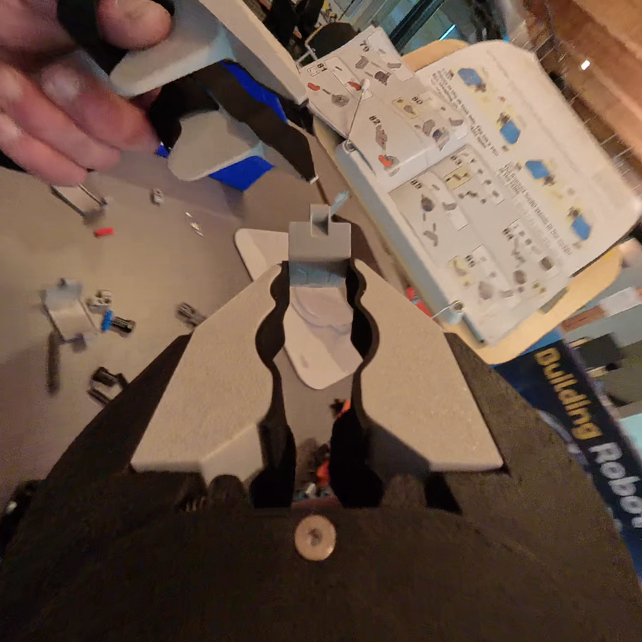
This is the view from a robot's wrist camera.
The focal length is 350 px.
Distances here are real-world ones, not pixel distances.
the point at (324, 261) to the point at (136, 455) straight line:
0.090 m
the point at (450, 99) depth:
0.373 m
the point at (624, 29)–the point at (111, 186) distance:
5.645 m
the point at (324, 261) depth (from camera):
0.133 m
